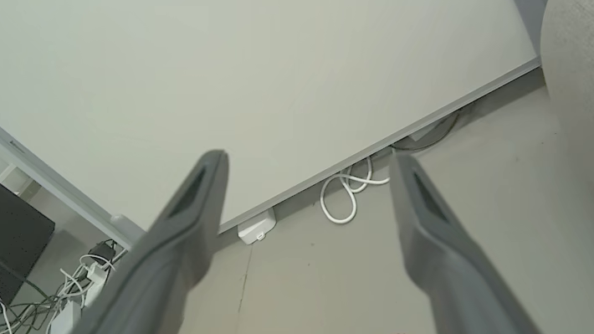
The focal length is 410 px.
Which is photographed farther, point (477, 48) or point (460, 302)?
point (477, 48)

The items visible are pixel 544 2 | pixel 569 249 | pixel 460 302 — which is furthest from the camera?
pixel 544 2

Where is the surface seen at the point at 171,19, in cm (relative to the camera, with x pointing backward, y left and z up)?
(-69.3, 21.6, 25.2)

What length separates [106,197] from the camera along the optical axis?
957 millimetres

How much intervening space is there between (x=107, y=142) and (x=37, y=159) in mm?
173

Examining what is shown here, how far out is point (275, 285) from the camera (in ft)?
2.836

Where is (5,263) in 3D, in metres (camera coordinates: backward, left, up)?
(-1.856, 1.298, -0.428)

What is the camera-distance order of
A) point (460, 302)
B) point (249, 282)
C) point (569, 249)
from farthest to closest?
point (249, 282) → point (569, 249) → point (460, 302)

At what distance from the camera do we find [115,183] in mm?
929

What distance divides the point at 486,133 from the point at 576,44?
1.507 feet

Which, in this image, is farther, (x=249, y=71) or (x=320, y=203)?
(x=320, y=203)

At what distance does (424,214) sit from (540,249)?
0.599 metres

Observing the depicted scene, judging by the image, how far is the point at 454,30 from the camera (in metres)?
0.691

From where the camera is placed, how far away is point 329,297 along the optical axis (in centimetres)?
75.7

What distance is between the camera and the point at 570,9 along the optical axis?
0.359 m

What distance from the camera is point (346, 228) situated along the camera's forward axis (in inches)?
33.40

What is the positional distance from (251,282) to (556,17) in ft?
2.490

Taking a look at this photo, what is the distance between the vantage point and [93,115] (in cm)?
81.6

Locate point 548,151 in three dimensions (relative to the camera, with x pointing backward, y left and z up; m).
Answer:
(-0.673, -0.426, 0.027)

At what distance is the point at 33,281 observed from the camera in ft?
6.084

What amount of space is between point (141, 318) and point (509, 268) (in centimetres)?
62.7

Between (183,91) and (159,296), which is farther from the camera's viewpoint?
(183,91)

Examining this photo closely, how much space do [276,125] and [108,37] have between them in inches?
13.45
